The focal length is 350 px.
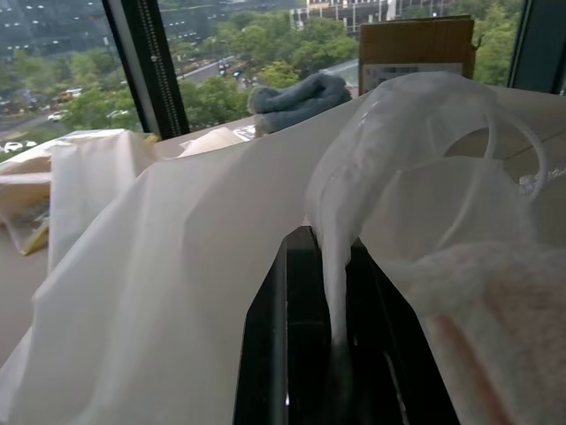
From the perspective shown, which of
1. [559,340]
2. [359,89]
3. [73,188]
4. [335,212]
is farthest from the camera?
[359,89]

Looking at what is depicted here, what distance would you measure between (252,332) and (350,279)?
2.0cm

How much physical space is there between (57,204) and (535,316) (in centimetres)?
35.8

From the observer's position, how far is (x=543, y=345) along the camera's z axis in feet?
0.337

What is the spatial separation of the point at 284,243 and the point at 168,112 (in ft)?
2.794

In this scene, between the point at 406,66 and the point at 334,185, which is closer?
the point at 334,185

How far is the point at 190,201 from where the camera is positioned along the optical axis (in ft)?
0.513

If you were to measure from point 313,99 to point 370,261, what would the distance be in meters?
0.358

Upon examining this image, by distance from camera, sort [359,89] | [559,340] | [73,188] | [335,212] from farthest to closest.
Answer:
[359,89] → [73,188] → [559,340] → [335,212]

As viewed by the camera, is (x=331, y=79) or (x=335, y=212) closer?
(x=335, y=212)

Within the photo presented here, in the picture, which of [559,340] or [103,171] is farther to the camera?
[103,171]

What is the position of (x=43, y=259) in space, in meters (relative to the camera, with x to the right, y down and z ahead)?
(-0.205, 0.040, 0.301)

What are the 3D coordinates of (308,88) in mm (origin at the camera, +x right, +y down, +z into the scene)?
(31, -144, 399)

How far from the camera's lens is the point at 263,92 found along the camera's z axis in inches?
16.30

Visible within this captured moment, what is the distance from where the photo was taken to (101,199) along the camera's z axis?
32.6 centimetres

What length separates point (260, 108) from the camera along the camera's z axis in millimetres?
405

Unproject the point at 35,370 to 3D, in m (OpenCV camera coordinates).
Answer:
(-0.079, 0.051, 0.112)

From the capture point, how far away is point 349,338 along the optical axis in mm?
60

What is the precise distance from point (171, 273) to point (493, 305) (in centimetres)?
11.0

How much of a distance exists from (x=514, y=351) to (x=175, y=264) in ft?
0.381

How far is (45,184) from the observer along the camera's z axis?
343 mm

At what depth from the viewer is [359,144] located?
0.083m

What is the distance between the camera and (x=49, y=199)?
0.345 metres
